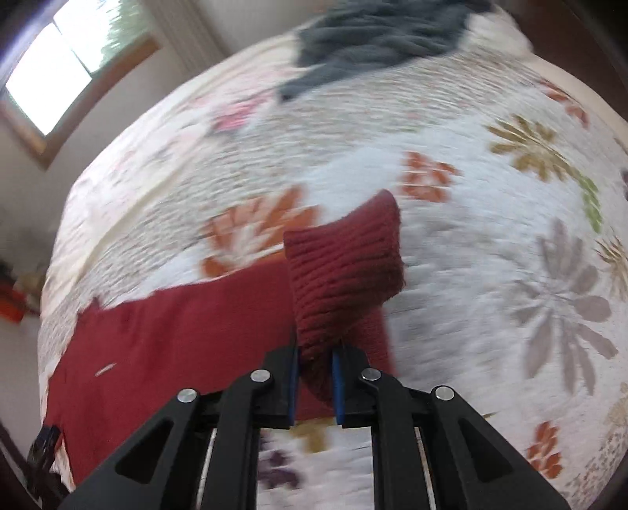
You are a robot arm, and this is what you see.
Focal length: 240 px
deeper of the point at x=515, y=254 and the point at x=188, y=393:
the point at x=515, y=254
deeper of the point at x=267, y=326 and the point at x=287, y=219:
the point at x=287, y=219
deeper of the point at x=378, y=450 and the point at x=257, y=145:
the point at x=257, y=145
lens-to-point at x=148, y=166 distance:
48.9 cm
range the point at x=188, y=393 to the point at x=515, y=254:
23.2 cm
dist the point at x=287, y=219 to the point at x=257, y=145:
15.8 cm
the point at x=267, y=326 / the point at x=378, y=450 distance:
15.9 cm
